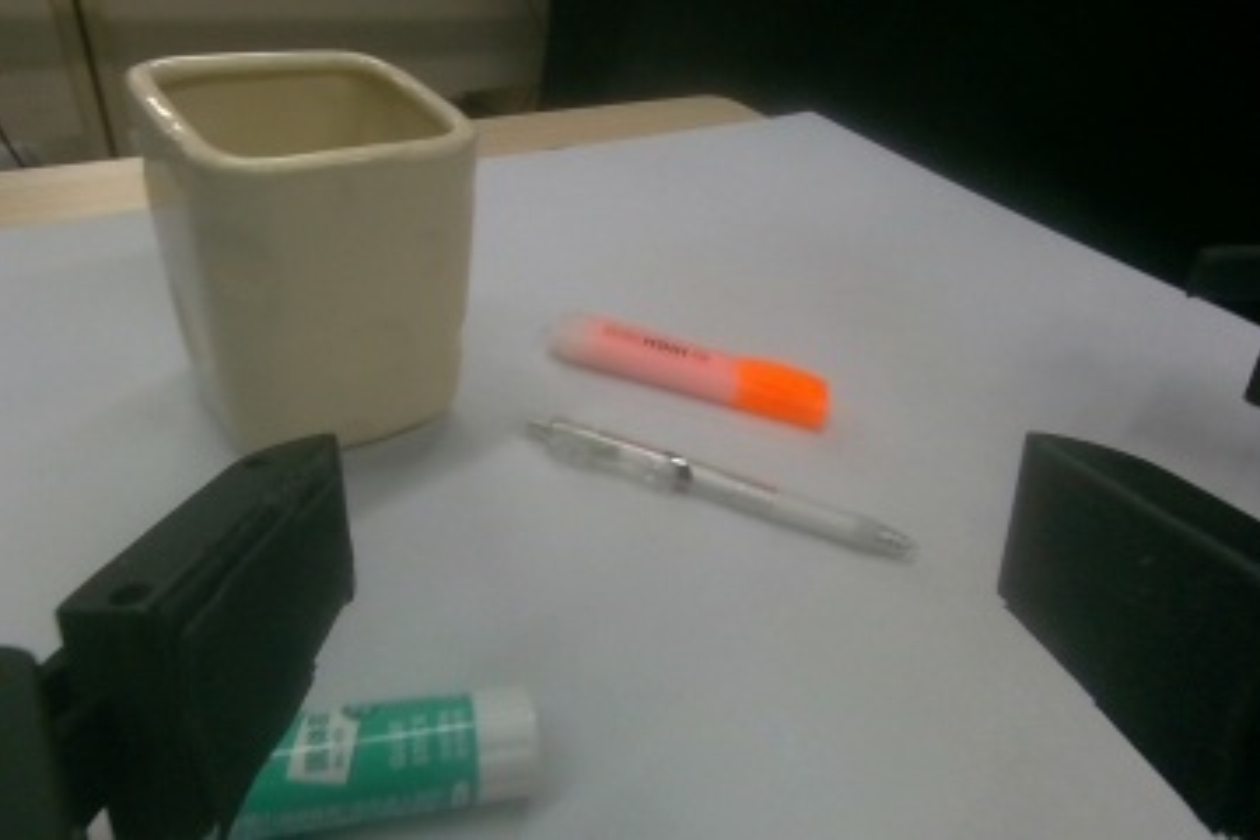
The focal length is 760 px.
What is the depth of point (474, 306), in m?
0.344
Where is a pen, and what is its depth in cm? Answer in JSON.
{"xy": [579, 446], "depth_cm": 27.6}
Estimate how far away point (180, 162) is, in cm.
18.7
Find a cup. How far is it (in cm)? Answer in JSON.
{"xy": [260, 117], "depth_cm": 24.3}
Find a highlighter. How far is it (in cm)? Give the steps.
Position in the image: (761, 386)
Edge pixels: (554, 329), (827, 404)
Size in pixels = √((827 - 554)² + (404 - 329)²) = 283 px
Physical size ≈ 11.9 cm
Distance from the camera = focal length · physical size / size in pixels = 760 · 11.9 / 283 = 32.0 cm
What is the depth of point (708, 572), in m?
0.251
